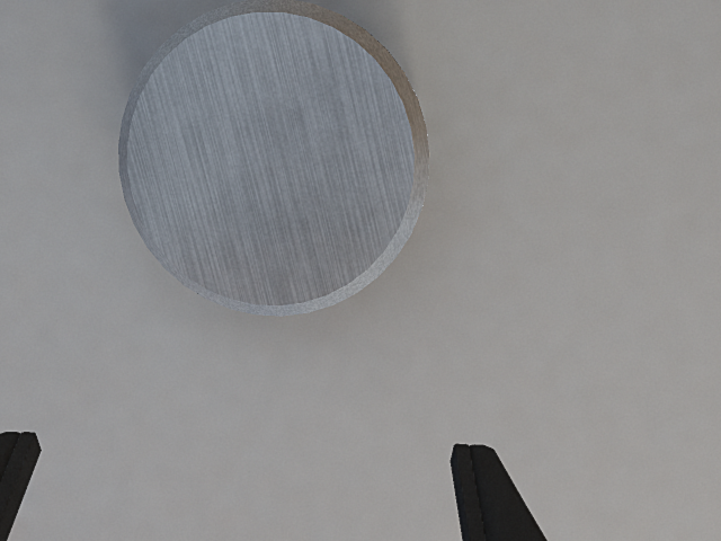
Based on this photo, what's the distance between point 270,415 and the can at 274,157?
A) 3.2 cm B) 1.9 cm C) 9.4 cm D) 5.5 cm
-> C
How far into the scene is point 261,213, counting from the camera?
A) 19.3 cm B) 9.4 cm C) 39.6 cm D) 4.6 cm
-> A
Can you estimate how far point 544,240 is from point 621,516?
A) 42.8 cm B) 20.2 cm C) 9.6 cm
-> C
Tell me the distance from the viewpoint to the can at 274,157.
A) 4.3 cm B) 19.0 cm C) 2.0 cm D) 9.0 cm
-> B
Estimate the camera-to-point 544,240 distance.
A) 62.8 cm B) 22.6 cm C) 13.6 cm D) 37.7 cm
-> B
